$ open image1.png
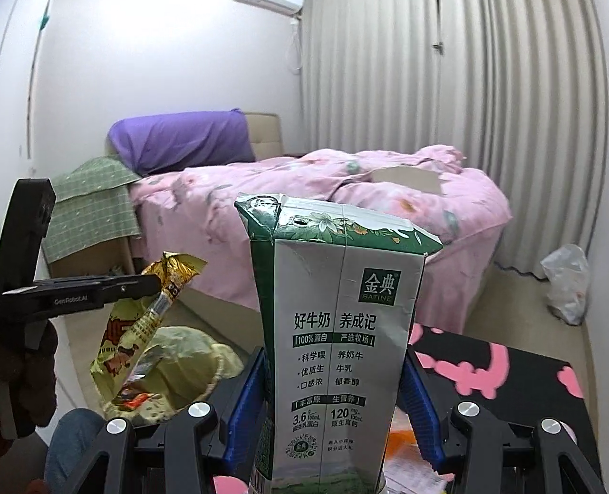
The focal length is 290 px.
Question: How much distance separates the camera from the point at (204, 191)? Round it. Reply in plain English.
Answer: Roughly 86 centimetres.

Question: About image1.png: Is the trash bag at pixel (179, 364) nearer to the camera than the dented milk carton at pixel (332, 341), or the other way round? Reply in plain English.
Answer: The dented milk carton is in front.

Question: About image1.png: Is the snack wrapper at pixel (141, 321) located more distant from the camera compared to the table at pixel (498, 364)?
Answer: no

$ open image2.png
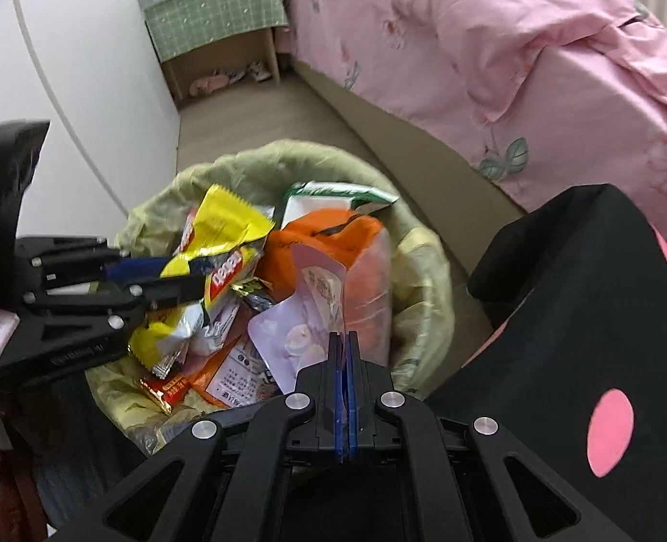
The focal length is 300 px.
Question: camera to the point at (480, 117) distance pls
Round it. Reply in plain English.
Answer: Its depth is about 39 centimetres.

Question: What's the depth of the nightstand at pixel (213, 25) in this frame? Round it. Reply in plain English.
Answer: Around 94 centimetres.

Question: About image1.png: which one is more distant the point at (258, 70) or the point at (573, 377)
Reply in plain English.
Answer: The point at (258, 70), it's more distant.

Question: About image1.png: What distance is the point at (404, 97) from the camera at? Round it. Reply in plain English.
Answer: It's 211 centimetres away.

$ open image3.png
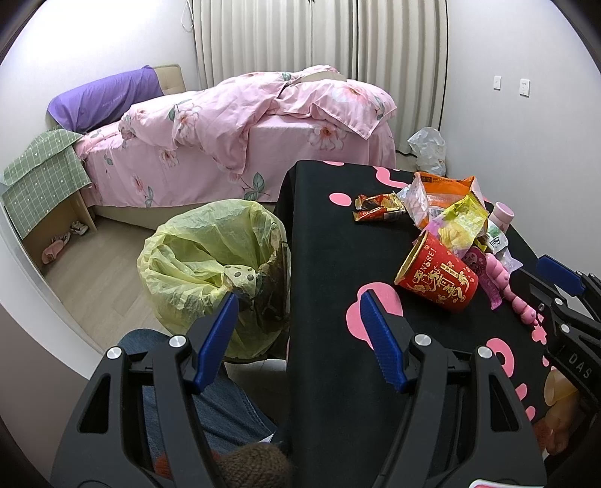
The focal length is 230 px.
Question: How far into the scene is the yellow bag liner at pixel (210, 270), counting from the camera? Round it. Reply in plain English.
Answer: Depth: 32 centimetres.

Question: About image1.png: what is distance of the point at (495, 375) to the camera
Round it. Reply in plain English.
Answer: It's roughly 35 centimetres from the lens.

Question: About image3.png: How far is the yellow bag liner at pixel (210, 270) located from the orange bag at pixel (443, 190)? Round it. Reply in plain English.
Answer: They're about 40 centimetres apart.

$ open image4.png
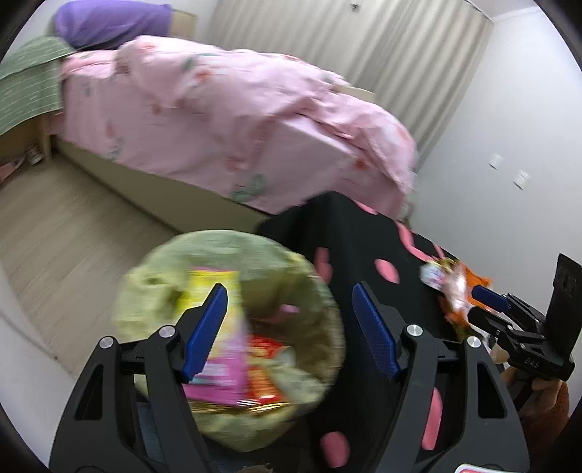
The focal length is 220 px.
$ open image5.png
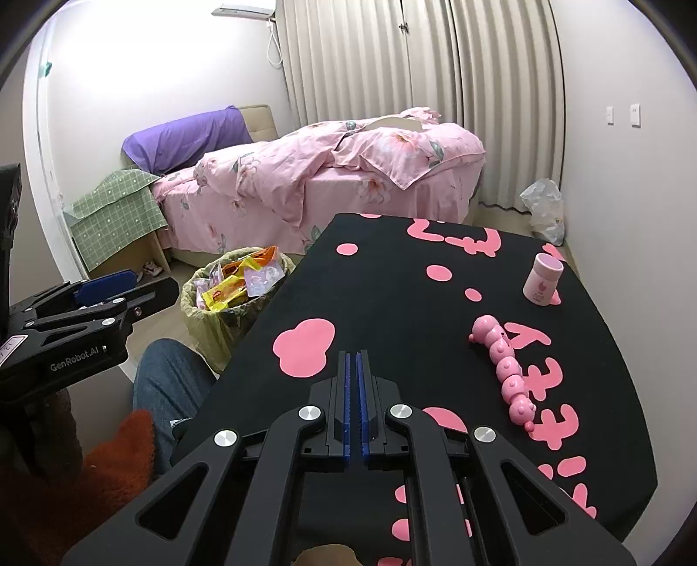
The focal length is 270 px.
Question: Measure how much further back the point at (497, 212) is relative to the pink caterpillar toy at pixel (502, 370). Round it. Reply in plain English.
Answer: About 172 centimetres further away.

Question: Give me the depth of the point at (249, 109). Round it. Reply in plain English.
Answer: 204 centimetres or so.

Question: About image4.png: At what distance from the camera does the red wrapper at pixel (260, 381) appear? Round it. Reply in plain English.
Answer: The depth is 15 centimetres.

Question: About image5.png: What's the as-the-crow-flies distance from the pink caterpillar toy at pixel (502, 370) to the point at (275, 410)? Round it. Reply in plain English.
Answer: It comes to 23 centimetres.

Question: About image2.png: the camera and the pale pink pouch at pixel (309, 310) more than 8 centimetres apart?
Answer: yes

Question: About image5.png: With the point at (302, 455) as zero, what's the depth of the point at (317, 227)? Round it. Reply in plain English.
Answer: It's 77 centimetres deeper.

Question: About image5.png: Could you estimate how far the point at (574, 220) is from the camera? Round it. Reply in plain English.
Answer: The camera is 122 centimetres from the point at (574, 220).

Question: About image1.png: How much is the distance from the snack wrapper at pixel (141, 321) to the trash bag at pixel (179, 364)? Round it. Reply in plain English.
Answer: They're about 24 centimetres apart.

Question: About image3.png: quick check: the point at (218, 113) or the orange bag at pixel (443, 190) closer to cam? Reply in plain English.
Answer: The orange bag at pixel (443, 190).

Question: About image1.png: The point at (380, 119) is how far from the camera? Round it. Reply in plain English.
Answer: I'd say 232 centimetres.

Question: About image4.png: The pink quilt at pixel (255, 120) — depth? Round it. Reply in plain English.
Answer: 44 centimetres.

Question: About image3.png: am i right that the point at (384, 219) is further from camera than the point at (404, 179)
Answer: no

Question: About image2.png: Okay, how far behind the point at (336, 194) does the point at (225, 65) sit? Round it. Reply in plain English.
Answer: Roughly 117 centimetres.

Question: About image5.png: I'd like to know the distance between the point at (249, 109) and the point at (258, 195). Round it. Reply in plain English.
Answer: Approximately 206 centimetres.

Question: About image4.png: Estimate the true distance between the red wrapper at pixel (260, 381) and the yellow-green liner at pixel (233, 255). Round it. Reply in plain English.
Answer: They're about 14 centimetres apart.

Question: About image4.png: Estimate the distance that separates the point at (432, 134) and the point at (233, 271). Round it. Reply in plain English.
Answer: Looks like 242 centimetres.

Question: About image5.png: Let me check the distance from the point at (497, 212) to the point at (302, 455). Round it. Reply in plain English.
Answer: It comes to 239 centimetres.

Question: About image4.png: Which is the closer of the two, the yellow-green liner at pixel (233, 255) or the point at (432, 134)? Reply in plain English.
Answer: The yellow-green liner at pixel (233, 255) is closer.

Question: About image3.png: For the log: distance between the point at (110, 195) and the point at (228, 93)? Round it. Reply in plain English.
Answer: About 101 centimetres.

